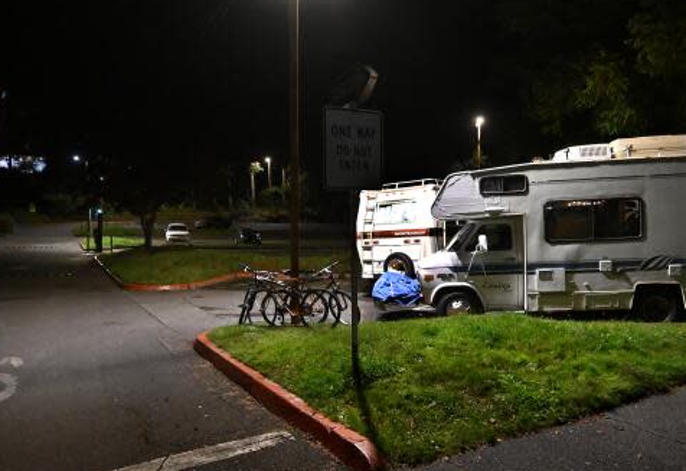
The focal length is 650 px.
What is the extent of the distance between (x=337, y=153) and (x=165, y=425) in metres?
3.30

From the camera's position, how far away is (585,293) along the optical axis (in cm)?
1183

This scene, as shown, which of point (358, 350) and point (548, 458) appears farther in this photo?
point (358, 350)

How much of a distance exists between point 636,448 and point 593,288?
682 centimetres

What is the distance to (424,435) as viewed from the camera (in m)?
5.52

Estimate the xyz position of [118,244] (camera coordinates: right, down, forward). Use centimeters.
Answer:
(-1740, 72, 5014)

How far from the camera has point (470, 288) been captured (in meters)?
12.2

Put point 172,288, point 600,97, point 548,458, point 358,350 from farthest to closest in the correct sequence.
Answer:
point 172,288 → point 600,97 → point 358,350 → point 548,458

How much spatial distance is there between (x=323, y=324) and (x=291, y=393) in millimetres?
5104

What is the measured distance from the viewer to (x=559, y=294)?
38.8 feet

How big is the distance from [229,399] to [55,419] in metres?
1.90

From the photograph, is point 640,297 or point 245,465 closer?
point 245,465

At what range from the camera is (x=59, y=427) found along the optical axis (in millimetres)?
6526

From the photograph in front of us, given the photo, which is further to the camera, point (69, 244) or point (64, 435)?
point (69, 244)

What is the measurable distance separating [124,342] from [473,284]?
6.46 metres

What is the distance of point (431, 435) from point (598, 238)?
746 centimetres

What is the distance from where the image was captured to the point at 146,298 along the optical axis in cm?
1832

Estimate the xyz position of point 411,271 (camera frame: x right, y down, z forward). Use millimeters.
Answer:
(1995, 1082, 19125)

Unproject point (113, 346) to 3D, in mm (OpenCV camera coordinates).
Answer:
(-3999, 1935, 11081)

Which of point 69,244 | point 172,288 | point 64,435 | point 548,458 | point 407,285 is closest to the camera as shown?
point 548,458

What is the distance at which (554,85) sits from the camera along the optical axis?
17.3 metres

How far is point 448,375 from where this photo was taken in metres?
6.95

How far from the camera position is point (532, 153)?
20.2 m
